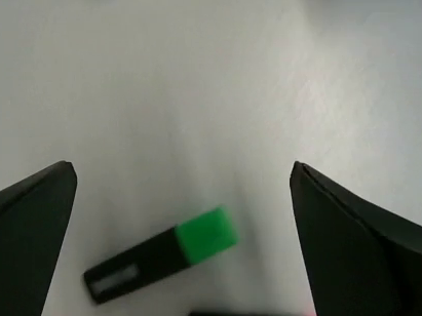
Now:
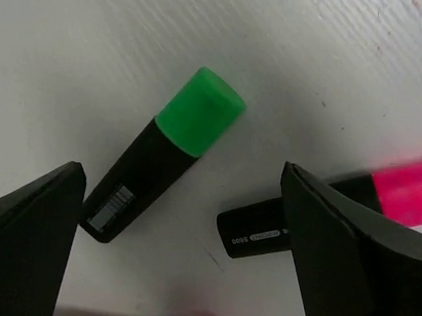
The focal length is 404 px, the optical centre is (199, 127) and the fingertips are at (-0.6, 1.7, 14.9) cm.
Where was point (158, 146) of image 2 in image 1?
[169, 245]
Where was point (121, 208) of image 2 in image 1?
[122, 282]
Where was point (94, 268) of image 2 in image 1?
out of view
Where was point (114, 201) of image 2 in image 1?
[118, 275]
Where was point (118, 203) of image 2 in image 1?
[120, 277]
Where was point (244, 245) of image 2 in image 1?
out of view
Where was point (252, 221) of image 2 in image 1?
out of view
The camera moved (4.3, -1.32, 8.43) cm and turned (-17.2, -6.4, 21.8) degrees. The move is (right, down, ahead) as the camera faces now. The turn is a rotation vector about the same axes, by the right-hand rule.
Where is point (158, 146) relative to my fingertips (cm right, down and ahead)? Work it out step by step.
Same point in image 1: (169, 245)
Lens distortion: small
Without the rotation = (169, 245) rotated by (17.2, 6.4, -21.8) degrees = (236, 118)
Shift in x = 236 - 158 = 78 px
Pixels from centre = 236 - 199 = 37 px
Depth = (focal length * move right - pixels from centre * move ahead) / shift = (404 * 4.3 - 37 * 8.43) / 78 = (1737.2 - 311.91) / 78 = 1425.29 / 78 = 18.3 cm
Right of the camera = (x - centre x) * depth / focal length = (158 - 199) * 18.3 / 404 = -1.9 cm
Down from the camera = (y - centre y) * depth / focal length = (146 - 127) * 18.3 / 404 = 0.9 cm
Offset = (right, down, depth) - fingertips = (-1.9, 0.9, 18.3) - (-0.6, 1.7, 14.9) = (-1.3, -0.8, 3.4) cm
Is that point where the fingertips would close? no
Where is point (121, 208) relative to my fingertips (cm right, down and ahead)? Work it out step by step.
Same point in image 1: (122, 282)
Lens distortion: small
Without the rotation = (122, 282) rotated by (17.2, 6.4, -21.8) degrees = (207, 163)
Shift in x = 207 - 121 = 86 px
Pixels from centre = 207 - 199 = 8 px
Depth = (focal length * move right - pixels from centre * move ahead) / shift = (404 * 4.3 - 8 * 8.43) / 86 = (1737.2 - 67.44) / 86 = 1669.76 / 86 = 19.4 cm
Right of the camera = (x - centre x) * depth / focal length = (121 - 199) * 19.4 / 404 = -3.7 cm
Down from the camera = (y - centre y) * depth / focal length = (208 - 127) * 19.4 / 404 = 3.9 cm
Offset = (right, down, depth) - fingertips = (-3.7, 3.9, 19.4) - (-0.6, 1.7, 14.9) = (-3.1, 2.2, 4.5) cm
Is that point where the fingertips would close? no
